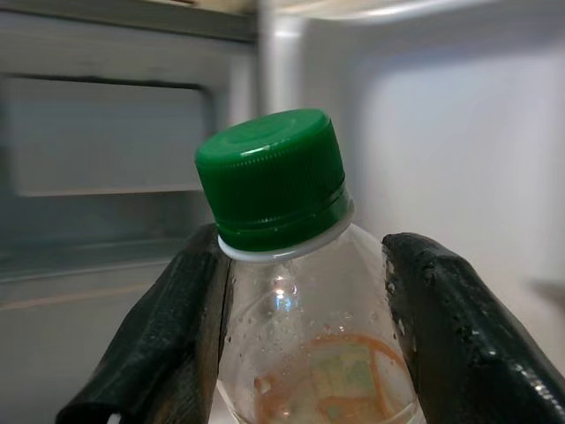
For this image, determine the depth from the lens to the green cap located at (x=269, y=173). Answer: 63 mm
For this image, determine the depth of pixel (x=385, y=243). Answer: 91 mm
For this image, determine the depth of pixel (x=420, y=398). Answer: 82 mm
